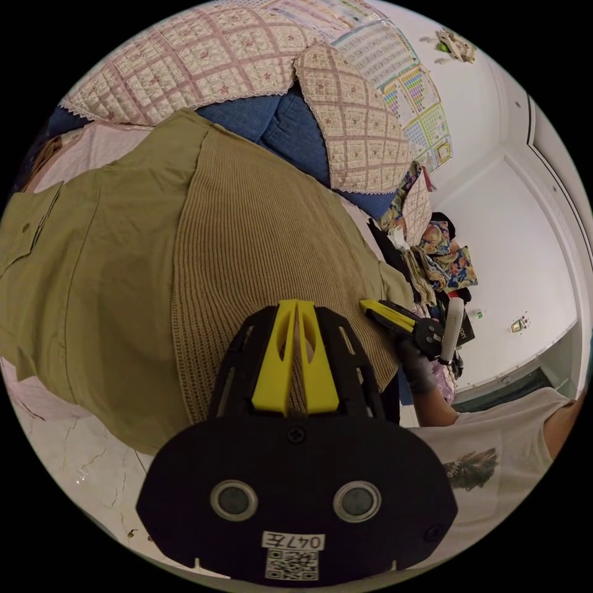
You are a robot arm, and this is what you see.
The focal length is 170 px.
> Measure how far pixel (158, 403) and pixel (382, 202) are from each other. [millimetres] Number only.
1800
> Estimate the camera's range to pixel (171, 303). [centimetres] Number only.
18.6
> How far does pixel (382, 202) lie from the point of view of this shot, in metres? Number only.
1.321
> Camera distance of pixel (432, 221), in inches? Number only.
91.0
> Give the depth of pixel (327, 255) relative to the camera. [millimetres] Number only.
545
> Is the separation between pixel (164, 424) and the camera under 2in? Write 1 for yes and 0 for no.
0
